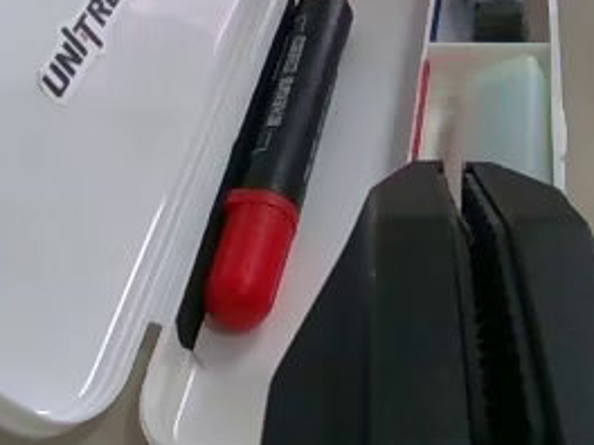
Q1. Ranking pixel (194, 335) and pixel (559, 302) by distance from the camera, which comes out farther?
A1. pixel (194, 335)

Q2. Compute the depth difference, pixel (433, 32) minus pixel (523, 288). Measure in cm. Leave out the unit.
A2. 19.8

Q3. Find out if pixel (46, 124) is farther than 10 cm from the camera
A3. yes

Q4. What's the range from the camera to pixel (574, 234)? Measure in cm. Leave out the unit.
A4. 7.6

